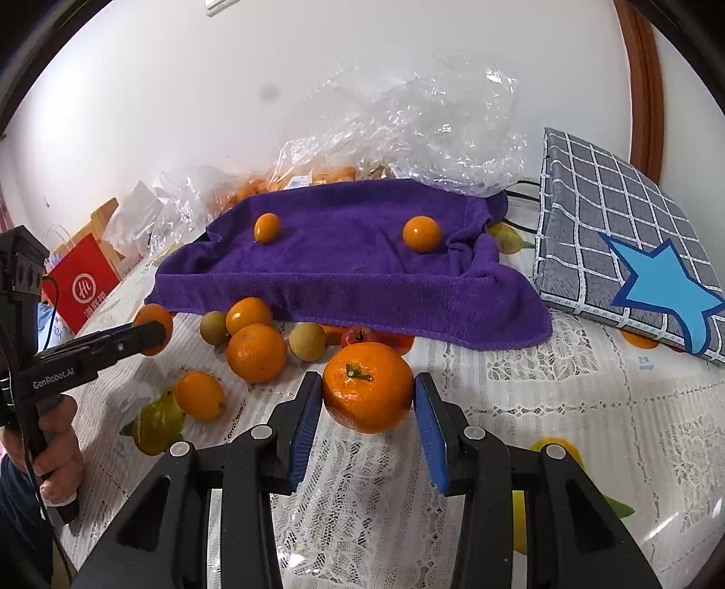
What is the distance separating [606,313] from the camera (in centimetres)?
14.1

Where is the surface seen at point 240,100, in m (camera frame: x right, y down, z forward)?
(-0.267, -0.437, 0.418)

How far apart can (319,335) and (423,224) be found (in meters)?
0.130

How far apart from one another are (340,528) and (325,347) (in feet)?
0.384

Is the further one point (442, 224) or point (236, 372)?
point (442, 224)

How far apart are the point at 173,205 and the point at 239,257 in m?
0.264

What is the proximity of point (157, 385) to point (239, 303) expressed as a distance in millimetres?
105

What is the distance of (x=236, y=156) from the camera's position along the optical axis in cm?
51.3

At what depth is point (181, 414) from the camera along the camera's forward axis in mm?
154

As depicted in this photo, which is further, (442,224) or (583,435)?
(442,224)

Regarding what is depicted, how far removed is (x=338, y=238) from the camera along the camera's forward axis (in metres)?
0.287

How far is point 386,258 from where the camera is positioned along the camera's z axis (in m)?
0.242

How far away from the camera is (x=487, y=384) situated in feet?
0.474

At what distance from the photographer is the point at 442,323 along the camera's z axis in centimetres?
16.8

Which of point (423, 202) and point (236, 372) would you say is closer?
point (236, 372)

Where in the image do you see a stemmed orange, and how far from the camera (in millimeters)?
(368, 385), 102 millimeters

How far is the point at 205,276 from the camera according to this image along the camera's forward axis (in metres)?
0.217

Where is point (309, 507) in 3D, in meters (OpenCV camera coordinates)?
(-0.028, 0.095, 0.107)
